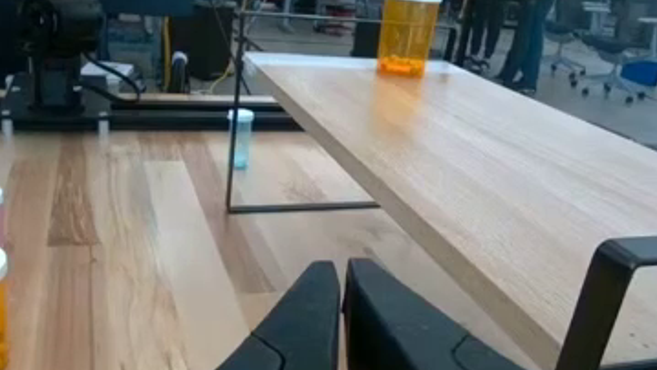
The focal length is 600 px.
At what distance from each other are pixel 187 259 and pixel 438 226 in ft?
0.94

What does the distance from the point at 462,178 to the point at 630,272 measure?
0.13m

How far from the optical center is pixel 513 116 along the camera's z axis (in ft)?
1.32

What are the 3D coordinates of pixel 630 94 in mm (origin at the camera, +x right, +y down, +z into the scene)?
(2186, -659, 4480)

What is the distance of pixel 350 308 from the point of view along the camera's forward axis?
0.295 ft

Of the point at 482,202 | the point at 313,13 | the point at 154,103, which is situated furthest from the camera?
the point at 313,13

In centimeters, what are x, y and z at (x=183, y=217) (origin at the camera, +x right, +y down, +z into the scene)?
(-13.1, 2.9, 52.6)

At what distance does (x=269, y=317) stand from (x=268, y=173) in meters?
0.58

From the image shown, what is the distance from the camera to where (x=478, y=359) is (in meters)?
0.07

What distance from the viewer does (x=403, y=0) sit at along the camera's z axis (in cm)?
45.5

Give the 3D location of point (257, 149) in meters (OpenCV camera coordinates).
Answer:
(-0.089, -0.043, 0.721)

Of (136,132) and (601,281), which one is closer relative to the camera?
(601,281)

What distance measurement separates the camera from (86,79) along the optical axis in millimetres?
765

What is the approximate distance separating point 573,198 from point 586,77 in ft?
15.35

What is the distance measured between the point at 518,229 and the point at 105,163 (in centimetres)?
49.7

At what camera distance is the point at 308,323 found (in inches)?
3.05

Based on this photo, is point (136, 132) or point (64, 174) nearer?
point (64, 174)

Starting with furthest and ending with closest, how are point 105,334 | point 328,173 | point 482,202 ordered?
point 328,173
point 105,334
point 482,202

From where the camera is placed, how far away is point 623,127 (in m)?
3.64

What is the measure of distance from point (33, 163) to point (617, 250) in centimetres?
58.0

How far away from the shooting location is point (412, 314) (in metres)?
0.08

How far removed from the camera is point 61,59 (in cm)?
66.3

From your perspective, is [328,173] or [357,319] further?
[328,173]
